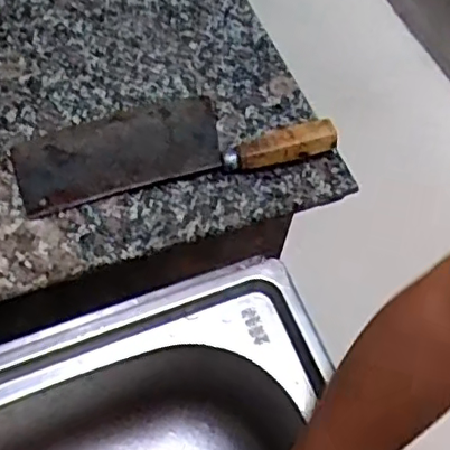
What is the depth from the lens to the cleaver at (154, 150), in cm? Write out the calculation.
Opposite edges: (17, 185), (328, 119)
Real size across the view ≈ 28.6 cm
Size in the image = √((328 − 17)² + (185 − 119)²) = 318 px
Focal length ≈ 640 px
Depth = focal length × real size / size in the image = 640 × 28.6 / 318 = 57.6 cm
